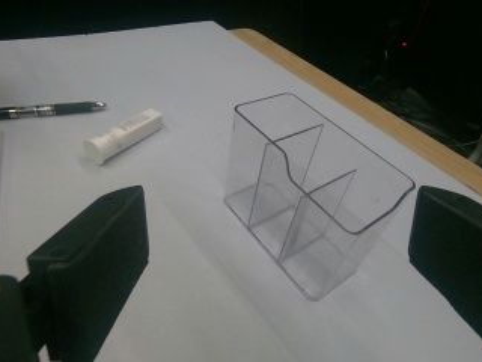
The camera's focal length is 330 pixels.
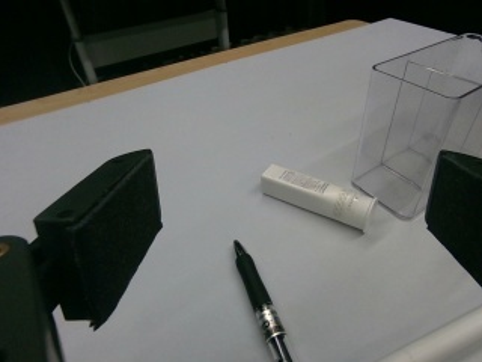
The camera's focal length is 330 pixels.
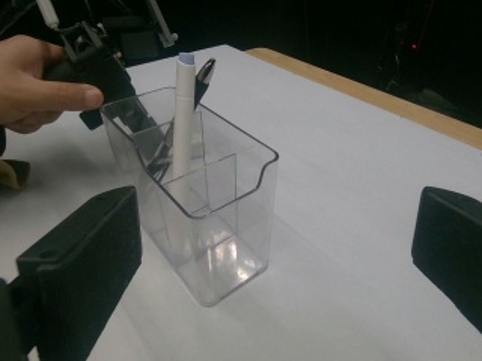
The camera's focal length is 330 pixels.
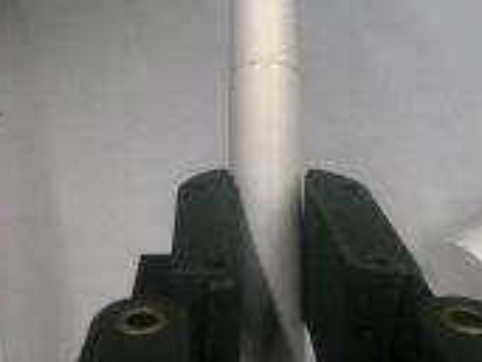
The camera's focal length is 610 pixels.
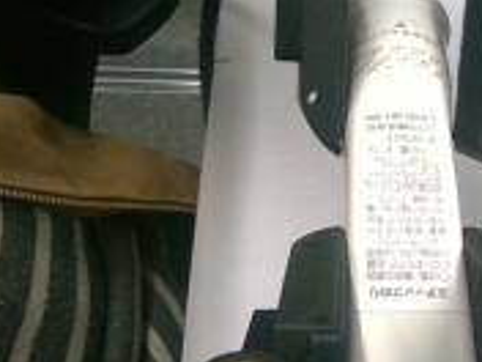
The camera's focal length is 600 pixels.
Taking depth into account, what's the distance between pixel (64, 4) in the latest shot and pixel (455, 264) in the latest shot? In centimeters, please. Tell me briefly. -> About 33.9 cm, straight-line.
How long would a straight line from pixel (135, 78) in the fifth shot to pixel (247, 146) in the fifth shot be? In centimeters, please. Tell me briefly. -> approx 112.4 cm
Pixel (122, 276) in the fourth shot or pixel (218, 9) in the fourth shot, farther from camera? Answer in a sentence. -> Pixel (218, 9) in the fourth shot is the more distant one.
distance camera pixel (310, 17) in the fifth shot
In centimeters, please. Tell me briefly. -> Depth: 11.5 cm.
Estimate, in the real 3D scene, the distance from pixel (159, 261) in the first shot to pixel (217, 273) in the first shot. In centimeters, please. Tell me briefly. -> Estimated: 4.7 cm.
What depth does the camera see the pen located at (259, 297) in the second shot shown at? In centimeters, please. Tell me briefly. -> 18.9 cm.
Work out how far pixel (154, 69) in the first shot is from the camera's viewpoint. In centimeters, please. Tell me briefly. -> Approximately 48.1 cm.
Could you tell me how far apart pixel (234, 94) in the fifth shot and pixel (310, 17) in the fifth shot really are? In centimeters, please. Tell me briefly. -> Somewhere around 21.3 cm.
